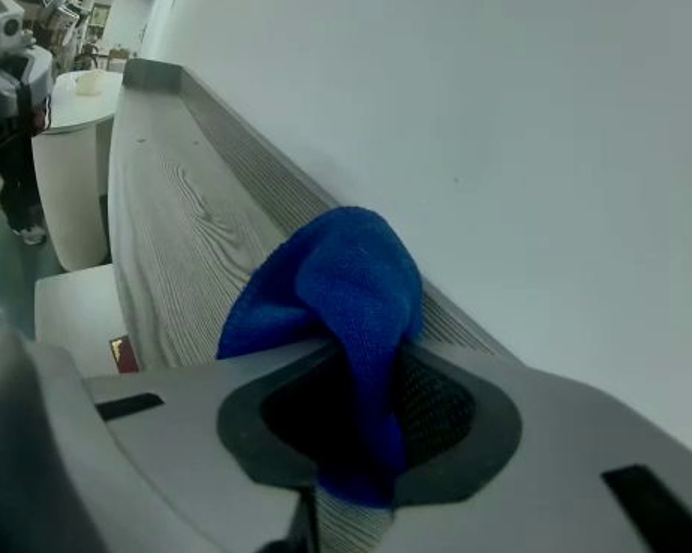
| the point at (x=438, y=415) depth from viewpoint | 0.08 m |
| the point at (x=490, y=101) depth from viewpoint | 0.08 m |
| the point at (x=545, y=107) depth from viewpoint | 0.06 m |
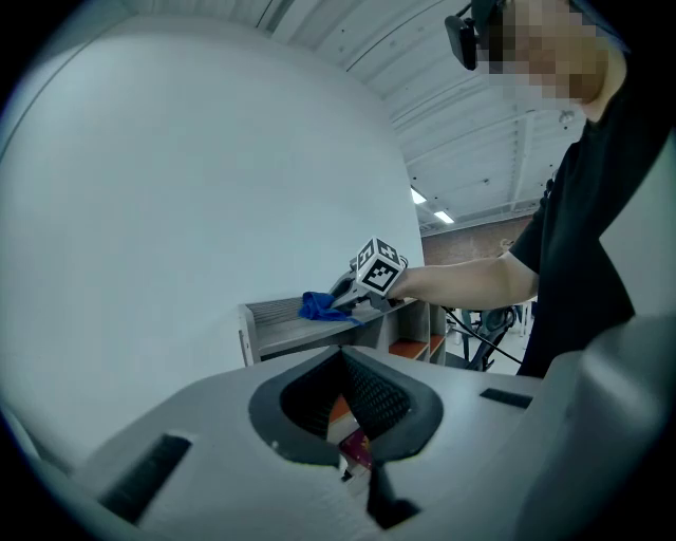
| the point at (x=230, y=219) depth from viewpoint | 0.30 m |
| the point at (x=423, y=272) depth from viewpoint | 0.30 m |
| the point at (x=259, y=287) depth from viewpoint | 0.33 m |
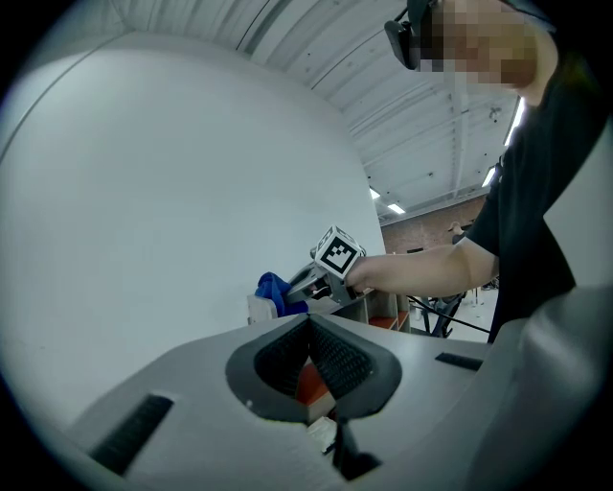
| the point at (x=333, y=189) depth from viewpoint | 0.70 m |
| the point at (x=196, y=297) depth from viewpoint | 0.26 m |
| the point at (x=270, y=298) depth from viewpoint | 0.28 m |
